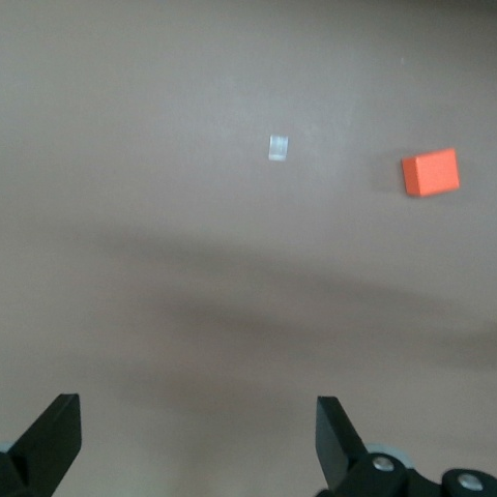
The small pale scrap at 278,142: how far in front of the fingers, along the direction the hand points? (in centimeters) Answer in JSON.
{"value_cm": 40.4}
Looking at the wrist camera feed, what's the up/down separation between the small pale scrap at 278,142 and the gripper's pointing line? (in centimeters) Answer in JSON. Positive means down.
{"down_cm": -17.9}
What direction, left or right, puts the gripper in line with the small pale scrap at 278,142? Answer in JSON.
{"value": "right"}
